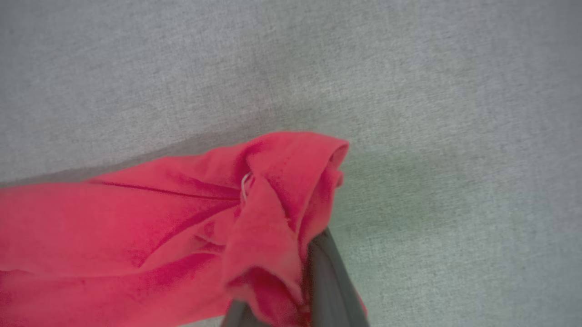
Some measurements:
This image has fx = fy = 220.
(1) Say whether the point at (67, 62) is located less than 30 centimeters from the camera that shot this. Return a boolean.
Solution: True
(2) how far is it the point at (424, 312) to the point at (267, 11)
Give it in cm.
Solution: 20.0
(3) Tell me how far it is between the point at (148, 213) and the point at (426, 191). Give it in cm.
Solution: 15.4
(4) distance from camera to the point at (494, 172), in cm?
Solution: 12.1
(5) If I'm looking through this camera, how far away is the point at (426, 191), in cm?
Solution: 12.4
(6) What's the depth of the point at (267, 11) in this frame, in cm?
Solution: 13.3
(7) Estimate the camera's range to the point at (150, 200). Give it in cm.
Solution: 12.1
